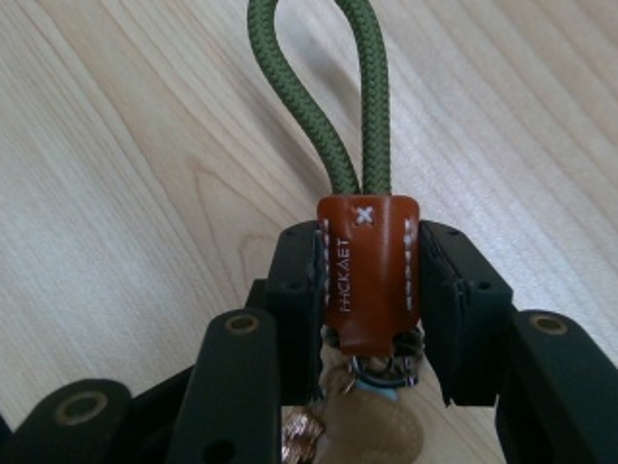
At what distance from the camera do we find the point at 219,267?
5.45 inches

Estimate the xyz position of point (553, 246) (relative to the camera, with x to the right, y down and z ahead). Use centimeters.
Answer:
(7.7, 0.5, 12.8)

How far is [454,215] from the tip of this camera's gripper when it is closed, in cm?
3.9

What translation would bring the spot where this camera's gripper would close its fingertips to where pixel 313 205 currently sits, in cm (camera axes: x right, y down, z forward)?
(-1.4, -1.5, 2.5)

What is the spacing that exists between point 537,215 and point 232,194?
9.8 centimetres

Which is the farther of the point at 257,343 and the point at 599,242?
the point at 599,242

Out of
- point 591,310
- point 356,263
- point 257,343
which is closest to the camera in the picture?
point 257,343

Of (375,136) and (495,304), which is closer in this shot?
(495,304)

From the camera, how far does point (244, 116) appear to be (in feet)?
0.460

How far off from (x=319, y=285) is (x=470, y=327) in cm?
3.0

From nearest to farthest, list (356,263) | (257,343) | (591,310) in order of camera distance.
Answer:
(257,343)
(356,263)
(591,310)

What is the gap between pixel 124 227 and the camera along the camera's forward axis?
0.142m

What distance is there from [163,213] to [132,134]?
0.029 meters

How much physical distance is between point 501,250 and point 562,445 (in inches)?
3.46

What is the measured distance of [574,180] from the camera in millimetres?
128

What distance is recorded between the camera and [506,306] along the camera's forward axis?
0.071 m

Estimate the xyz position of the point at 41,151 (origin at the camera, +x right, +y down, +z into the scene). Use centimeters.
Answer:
(-9.0, -2.7, 14.7)

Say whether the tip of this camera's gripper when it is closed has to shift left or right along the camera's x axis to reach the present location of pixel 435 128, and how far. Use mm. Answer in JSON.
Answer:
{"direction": "right", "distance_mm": 26}

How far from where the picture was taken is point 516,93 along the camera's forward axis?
131 millimetres

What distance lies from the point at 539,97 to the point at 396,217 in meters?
0.080

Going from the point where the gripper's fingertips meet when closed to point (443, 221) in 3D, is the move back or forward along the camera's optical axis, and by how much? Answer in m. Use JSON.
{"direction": "forward", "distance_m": 0.020}

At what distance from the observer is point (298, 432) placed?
0.413 ft

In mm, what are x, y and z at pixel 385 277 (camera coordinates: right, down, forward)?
(16, 10, 89)

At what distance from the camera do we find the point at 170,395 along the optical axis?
0.067 meters

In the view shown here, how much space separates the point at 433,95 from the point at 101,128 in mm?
111

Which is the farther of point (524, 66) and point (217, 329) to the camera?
point (524, 66)

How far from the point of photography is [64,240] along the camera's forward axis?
0.473 feet
